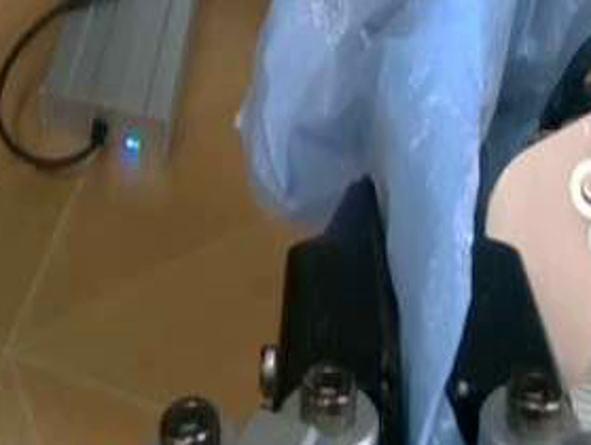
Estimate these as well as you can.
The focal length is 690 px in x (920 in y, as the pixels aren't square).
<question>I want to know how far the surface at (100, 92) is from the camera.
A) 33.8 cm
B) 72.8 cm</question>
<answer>B</answer>
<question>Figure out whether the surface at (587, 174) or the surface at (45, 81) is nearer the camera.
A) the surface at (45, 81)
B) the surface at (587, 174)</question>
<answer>B</answer>
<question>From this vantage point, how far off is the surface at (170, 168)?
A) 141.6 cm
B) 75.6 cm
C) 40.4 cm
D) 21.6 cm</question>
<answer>B</answer>
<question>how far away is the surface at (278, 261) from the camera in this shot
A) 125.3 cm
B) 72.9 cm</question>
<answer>B</answer>
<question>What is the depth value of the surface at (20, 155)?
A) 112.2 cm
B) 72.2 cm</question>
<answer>B</answer>
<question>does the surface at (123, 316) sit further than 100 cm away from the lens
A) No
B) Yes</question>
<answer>A</answer>
